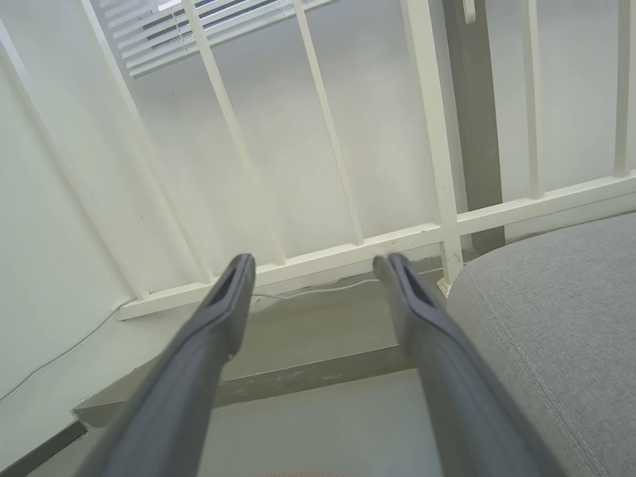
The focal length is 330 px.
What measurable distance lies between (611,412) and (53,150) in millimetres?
978

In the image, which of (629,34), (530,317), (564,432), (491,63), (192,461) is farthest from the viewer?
(491,63)

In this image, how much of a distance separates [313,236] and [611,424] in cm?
84.0

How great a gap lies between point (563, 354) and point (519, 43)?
2.595 feet

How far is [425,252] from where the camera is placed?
0.970 m

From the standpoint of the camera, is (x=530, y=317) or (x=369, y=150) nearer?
(x=530, y=317)

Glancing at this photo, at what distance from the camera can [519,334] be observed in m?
0.322

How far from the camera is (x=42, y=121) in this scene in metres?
0.664

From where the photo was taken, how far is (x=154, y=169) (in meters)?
0.688

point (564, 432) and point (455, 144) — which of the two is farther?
point (455, 144)

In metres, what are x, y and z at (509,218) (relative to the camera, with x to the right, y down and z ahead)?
(0.422, -0.044, 0.724)

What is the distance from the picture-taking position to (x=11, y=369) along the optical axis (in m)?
0.685

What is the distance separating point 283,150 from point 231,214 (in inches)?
10.07

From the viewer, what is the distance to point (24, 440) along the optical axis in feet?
2.353

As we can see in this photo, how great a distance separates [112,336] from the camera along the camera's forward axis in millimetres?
828

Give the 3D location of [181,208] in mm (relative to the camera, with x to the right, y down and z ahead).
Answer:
(-316, -69, 736)

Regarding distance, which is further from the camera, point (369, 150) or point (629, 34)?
point (369, 150)

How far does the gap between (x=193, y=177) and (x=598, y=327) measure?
0.942 m

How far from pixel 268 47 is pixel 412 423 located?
0.915 m

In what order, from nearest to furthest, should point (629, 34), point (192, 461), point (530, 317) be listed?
point (192, 461)
point (530, 317)
point (629, 34)

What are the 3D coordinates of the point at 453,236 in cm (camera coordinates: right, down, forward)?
(30.6, -0.3, 74.5)

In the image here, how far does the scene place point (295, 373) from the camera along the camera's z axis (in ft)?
2.378

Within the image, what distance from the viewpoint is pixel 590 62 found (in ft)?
2.567
